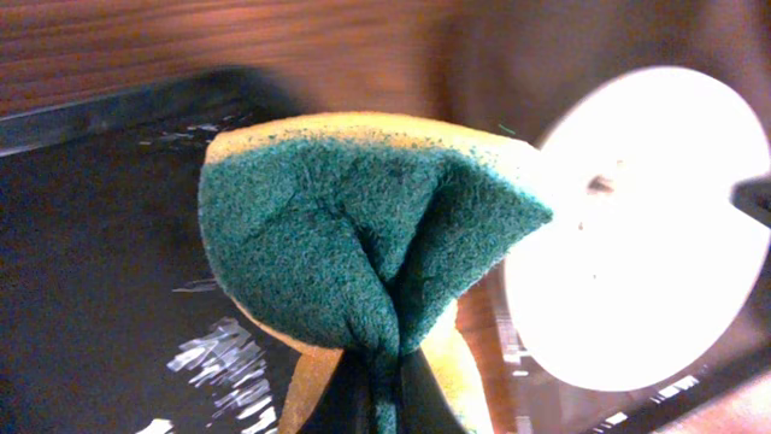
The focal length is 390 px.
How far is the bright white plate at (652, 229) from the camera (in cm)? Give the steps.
Actual size: about 20.8 cm
Opposite edges: (594, 390), (694, 71)
Apparent size = sqrt((694 - 594)^2 + (390 - 71)^2) = 334 px
Distance from the camera = focal length * actual size / apparent size = 390 * 20.8 / 334 = 24.3 cm
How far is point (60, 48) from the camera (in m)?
0.152
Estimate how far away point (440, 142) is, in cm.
8.0
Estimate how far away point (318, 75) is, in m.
0.179
